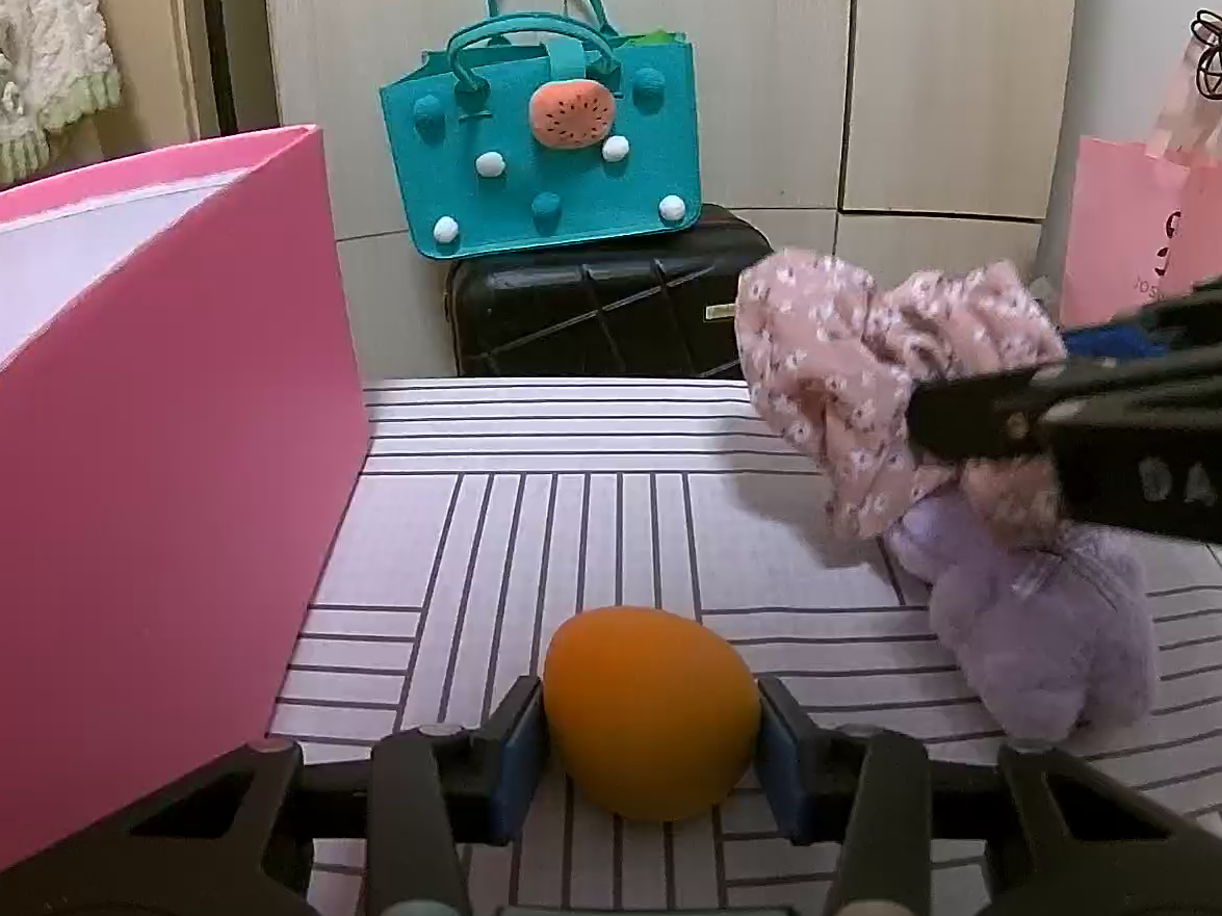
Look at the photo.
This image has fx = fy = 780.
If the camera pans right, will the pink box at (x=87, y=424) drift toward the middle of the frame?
No.
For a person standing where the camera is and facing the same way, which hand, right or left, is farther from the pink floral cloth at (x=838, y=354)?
Left.
